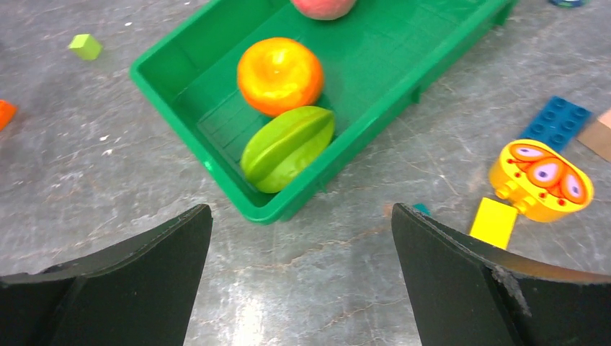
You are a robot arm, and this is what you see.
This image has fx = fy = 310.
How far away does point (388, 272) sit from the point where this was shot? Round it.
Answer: around 10in
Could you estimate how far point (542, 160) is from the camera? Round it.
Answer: around 9in
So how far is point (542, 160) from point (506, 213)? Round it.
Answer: around 2in
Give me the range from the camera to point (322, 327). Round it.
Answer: around 10in
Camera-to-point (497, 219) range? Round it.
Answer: around 9in
